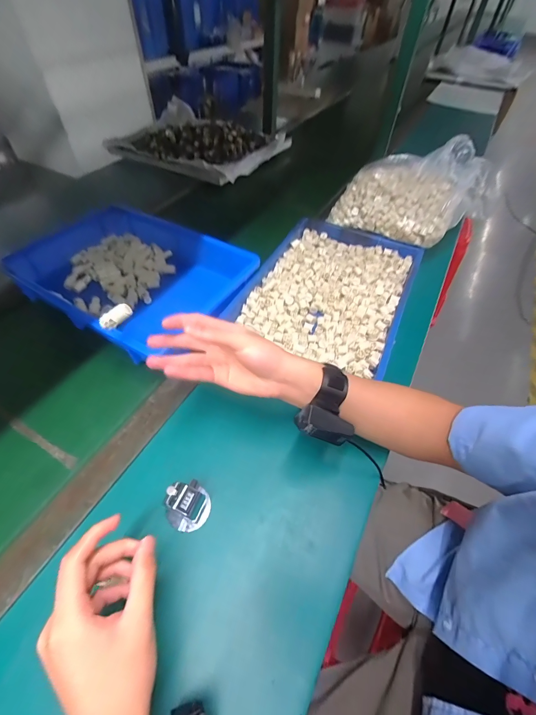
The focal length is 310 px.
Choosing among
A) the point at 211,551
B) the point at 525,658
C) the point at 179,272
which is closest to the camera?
the point at 525,658

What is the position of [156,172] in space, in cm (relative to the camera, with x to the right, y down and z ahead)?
(-36.1, -60.2, 100.6)

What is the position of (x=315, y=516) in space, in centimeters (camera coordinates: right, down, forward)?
(6.1, 20.1, 39.2)

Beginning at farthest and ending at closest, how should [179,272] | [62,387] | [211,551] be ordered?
[179,272], [62,387], [211,551]

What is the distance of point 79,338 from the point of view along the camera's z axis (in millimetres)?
646

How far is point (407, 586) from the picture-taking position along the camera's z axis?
18.04 inches

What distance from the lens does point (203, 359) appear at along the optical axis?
392 mm

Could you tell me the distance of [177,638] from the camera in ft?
1.008

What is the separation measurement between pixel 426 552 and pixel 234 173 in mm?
1012

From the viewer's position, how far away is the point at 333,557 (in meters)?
0.364

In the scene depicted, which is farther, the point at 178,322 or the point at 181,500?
the point at 178,322

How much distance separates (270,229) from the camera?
35.96 inches

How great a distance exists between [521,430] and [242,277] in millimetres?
470

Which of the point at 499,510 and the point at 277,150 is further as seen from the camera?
the point at 277,150

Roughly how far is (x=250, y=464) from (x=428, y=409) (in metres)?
0.243

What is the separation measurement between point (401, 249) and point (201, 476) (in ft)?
2.012

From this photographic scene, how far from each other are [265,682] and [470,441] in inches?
12.77

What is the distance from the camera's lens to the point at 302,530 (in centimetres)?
38.1

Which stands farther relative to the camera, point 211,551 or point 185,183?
point 185,183

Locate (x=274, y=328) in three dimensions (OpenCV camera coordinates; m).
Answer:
(0.011, -0.053, 0.560)

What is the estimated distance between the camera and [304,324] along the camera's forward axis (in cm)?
57.1

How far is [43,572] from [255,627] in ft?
0.789

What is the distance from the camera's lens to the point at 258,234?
3.055 ft
